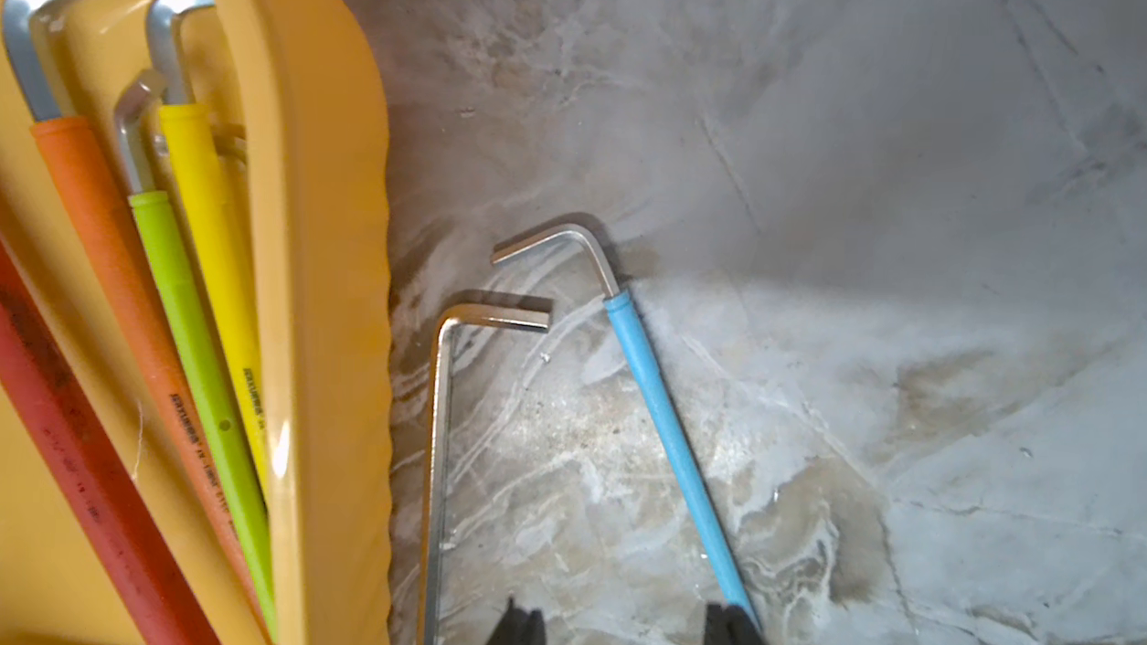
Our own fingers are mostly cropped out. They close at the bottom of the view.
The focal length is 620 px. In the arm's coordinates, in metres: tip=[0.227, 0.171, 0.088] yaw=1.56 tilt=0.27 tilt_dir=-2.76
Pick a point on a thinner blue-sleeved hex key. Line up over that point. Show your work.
Thinner blue-sleeved hex key: pixel (674, 445)
Going straight down, the gripper lands at: (661, 426)
Gap right in the picture ≈ 0.004 m
Gap up in the picture ≈ -0.005 m
Picture right, in the arm's axes = (cos(yaw), sin(yaw)) = (cos(1.56), sin(1.56)) = (0.011, 1.000)
Picture up, in the arm's axes = (-sin(yaw), cos(yaw)) = (-1.000, 0.011)
Move = gap right * picture right + gap up * picture up = 0.004 * (0.011, 1.000) + (-0.005) * (-1.000, 0.011) = (0.005, 0.004) m
Goal = tip + move = (0.227, 0.171) + (0.005, 0.004) = (0.232, 0.175) m
Distance to move = sqrt(0.005^2 + 0.004^2) = 0.006 m
Lined up already (within 0.02 m)? 0.006 < 0.02, so yes
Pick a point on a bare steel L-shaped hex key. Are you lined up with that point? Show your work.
Bare steel L-shaped hex key: pixel (437, 485)
Going straight down, the gripper lands at: (661, 426)
Gap right in the picture ≈ -0.065 m
Gap up in the picture ≈ -0.021 m
Picture right, in the arm's axes = (cos(yaw), sin(yaw)) = (cos(1.56), sin(1.56)) = (0.011, 1.000)
Picture up, in the arm's axes = (-sin(yaw), cos(yaw)) = (-1.000, 0.011)
Move = gap right * picture right + gap up * picture up = -0.065 * (0.011, 1.000) + (-0.021) * (-1.000, 0.011) = (0.020, -0.065) m
Goal = tip + move = (0.227, 0.171) + (0.020, -0.065) = (0.247, 0.106) m
Distance to move = sqrt(0.020^2 + (-0.065)^2) = 0.068 m
Lined up (within 0.02 m)? 0.068 >= 0.02, so no
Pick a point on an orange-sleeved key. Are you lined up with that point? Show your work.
Orange-sleeved key: pixel (112, 256)
Going straight down, the gripper lands at: (661, 426)
Gap right in the picture ≈ -0.142 m
Gap up in the picture ≈ 0.042 m
Picture right, in the arm's axes = (cos(yaw), sin(yaw)) = (cos(1.56), sin(1.56)) = (0.011, 1.000)
Picture up, in the arm's axes = (-sin(yaw), cos(yaw)) = (-1.000, 0.011)
Move = gap right * picture right + gap up * picture up = -0.142 * (0.011, 1.000) + 0.042 * (-1.000, 0.011) = (-0.044, -0.142) m
Goal = tip + move = (0.227, 0.171) + (-0.044, -0.142) = (0.183, 0.029) m
Distance to move = sqrt((-0.044)^2 + (-0.142)^2) = 0.149 m
Lined up (within 0.02 m)? 0.149 >= 0.02, so no
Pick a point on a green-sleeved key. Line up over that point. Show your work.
Green-sleeved key: pixel (190, 352)
Going straight down, the gripper lands at: (661, 426)
Gap right in the picture ≈ -0.124 m
Gap up in the picture ≈ 0.019 m
Picture right, in the arm's axes = (cos(yaw), sin(yaw)) = (cos(1.56), sin(1.56)) = (0.011, 1.000)
Picture up, in the arm's axes = (-sin(yaw), cos(yaw)) = (-1.000, 0.011)
Move = gap right * picture right + gap up * picture up = -0.124 * (0.011, 1.000) + 0.019 * (-1.000, 0.011) = (-0.020, -0.124) m
Goal = tip + move = (0.227, 0.171) + (-0.020, -0.124) = (0.207, 0.047) m
Distance to move = sqrt((-0.020)^2 + (-0.124)^2) = 0.126 m
Lined up already (within 0.02 m)? 0.126 >= 0.02, so no
